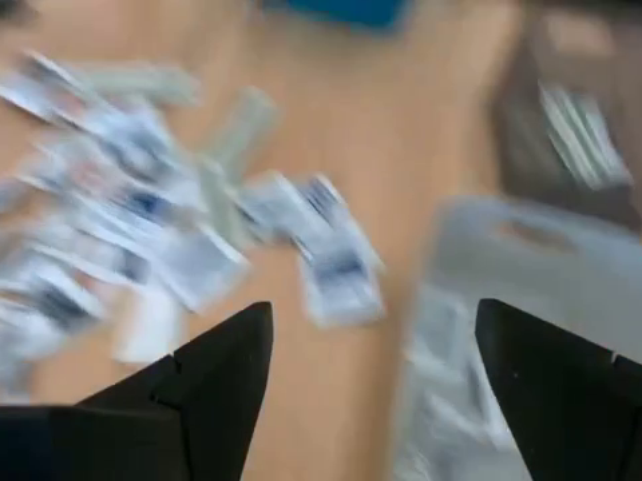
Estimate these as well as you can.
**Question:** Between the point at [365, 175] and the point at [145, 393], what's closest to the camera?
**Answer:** point at [145, 393]

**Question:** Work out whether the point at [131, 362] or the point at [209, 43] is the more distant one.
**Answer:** point at [209, 43]

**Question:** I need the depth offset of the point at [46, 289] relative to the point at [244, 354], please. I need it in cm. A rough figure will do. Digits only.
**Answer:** 19

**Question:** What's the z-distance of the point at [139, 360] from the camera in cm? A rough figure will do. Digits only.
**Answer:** 27

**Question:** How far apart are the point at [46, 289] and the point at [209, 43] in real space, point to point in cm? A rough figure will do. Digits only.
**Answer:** 27

